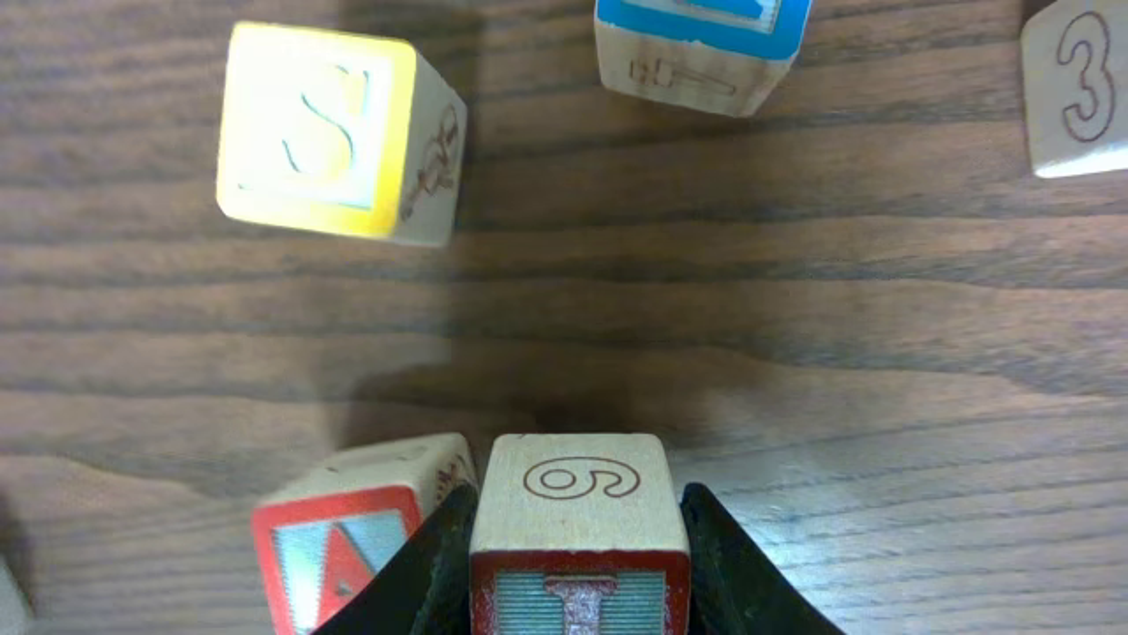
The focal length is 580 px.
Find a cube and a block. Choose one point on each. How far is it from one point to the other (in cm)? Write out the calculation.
Cube: at (342, 517), depth ≈ 9.2 cm
Block: at (577, 540), depth ≈ 7.6 cm
Offset across the image ≈ 3.8 cm
Depth offset = 9.2 − 7.6 = 1.6 cm
Total distance = √(offset across the image² + depth offset²) = √(3.8² + 1.6²) = 4.1 cm
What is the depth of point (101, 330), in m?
0.13
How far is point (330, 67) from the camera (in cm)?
8.7
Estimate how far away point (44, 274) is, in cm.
12.6
